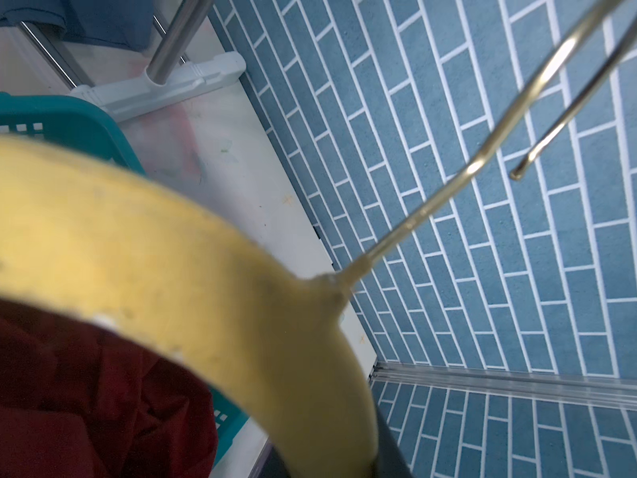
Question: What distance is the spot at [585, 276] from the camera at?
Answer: Around 40.0 cm.

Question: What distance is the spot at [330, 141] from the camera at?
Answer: Around 52.7 cm.

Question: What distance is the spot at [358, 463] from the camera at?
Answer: Around 6.2 cm.

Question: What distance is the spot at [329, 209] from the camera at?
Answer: Around 59.5 cm.

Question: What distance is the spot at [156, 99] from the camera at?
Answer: Around 37.7 cm.

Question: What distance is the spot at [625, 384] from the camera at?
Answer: Around 42.9 cm.

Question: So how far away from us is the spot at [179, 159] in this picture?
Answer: Around 42.4 cm.

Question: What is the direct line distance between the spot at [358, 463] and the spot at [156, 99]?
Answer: Around 45.0 cm.

